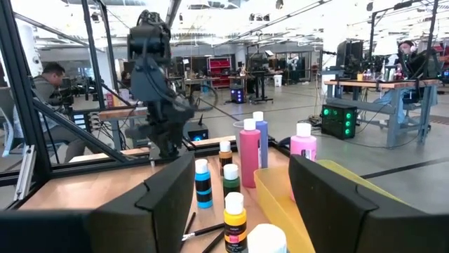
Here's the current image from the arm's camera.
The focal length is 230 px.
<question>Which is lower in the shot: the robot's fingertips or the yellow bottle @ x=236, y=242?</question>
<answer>The yellow bottle @ x=236, y=242</answer>
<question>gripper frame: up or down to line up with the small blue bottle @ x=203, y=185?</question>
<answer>Down</answer>
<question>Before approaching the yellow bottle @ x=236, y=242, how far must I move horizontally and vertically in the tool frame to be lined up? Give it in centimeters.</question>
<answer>Right: 0.8 cm and down: 22.1 cm</answer>
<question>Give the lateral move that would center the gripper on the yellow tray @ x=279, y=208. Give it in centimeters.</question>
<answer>Right: 7.7 cm</answer>
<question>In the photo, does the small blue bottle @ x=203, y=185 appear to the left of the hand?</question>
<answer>Yes</answer>
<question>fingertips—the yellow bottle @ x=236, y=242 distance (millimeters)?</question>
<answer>270 mm</answer>
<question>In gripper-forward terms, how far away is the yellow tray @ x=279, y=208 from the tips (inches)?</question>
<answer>7.6 in</answer>
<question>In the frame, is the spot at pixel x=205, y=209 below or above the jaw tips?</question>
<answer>Below</answer>
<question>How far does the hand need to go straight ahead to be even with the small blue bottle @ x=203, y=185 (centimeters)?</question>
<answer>29.4 cm</answer>
